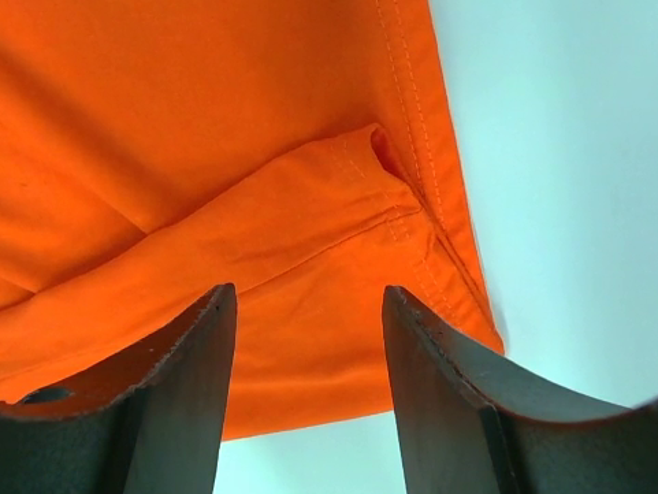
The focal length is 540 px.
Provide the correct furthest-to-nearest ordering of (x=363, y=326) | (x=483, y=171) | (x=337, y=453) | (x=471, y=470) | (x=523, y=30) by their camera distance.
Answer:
(x=337, y=453) > (x=363, y=326) > (x=483, y=171) > (x=523, y=30) > (x=471, y=470)

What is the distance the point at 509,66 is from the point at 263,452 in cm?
22.8

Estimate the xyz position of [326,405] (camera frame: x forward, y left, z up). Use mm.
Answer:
(249, 1, -73)

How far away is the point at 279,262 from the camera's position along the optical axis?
0.714 ft

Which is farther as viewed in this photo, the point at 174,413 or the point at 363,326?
the point at 363,326

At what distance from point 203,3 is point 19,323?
0.595 feet

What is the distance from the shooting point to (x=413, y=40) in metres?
0.176

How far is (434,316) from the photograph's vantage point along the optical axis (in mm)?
117

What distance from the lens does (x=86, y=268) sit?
24.1cm

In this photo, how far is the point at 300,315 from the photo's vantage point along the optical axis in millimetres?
229

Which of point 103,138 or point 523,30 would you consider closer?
point 523,30

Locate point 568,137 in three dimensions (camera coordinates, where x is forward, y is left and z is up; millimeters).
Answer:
(195, -87, 40)

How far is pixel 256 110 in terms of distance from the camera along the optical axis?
0.196m

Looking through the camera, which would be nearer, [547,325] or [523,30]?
[523,30]

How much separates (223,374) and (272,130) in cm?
10.2

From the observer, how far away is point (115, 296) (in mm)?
241

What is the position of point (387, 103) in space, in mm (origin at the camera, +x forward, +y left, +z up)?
(186, -20, 50)

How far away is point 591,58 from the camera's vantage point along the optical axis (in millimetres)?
182

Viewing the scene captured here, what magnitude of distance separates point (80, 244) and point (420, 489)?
0.192 metres

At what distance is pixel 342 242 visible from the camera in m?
0.209

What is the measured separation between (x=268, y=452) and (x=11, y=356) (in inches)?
5.67

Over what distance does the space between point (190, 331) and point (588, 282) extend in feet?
0.580

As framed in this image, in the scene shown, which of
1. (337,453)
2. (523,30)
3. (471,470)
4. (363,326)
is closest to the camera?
(471,470)
